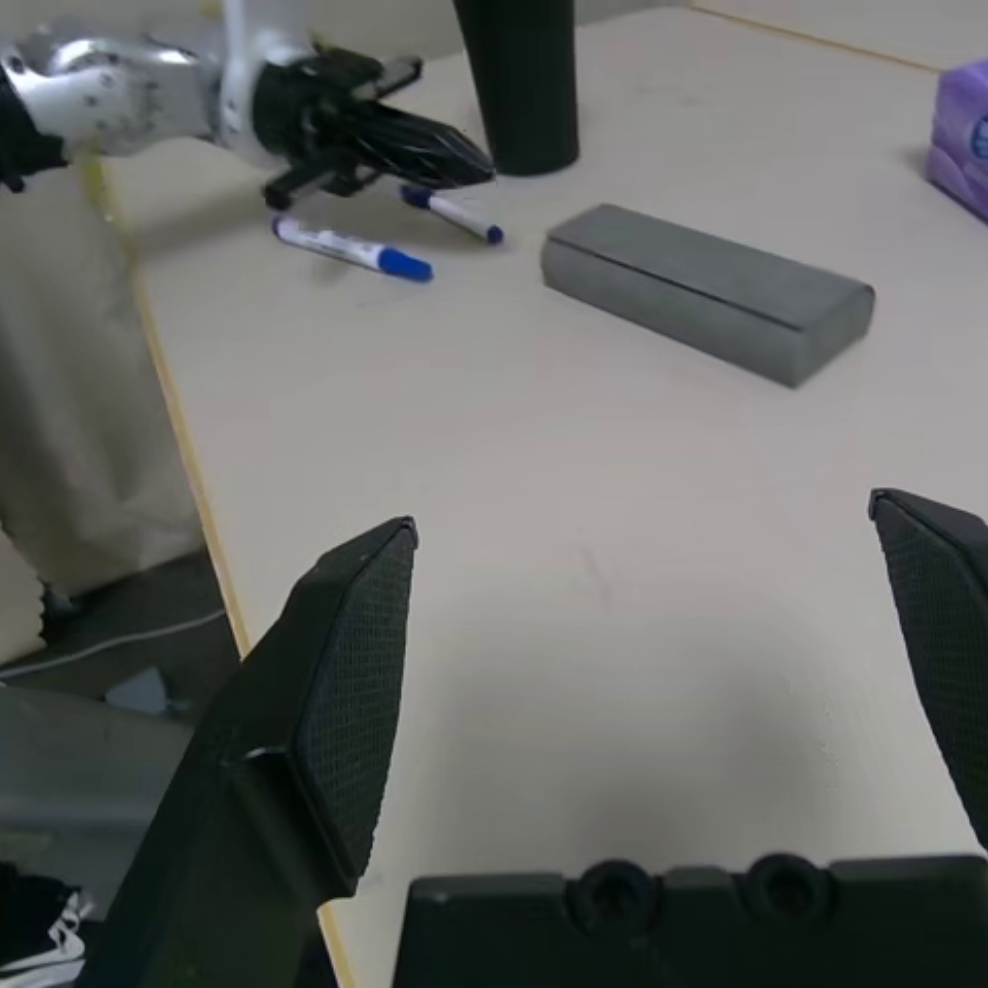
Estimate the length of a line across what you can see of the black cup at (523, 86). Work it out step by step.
Physical span ≈ 6.4 cm
Edge pixels: (475, 88), (576, 84)
Span in pixels = √((576 − 475)² + (88 − 84)²) = 101 px
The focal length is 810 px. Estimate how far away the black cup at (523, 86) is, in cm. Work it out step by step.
Distance from the camera = focal length × physical span / span in pixels = 810 × 6.4 / 101 = 51.3 cm
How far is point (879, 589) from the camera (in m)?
0.256
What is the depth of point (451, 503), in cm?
30.3
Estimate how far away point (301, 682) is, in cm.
8.7
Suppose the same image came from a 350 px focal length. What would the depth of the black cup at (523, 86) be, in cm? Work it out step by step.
Distance from the camera = focal length × physical span / span in pixels = 350 × 6.4 / 101 = 22.2 cm
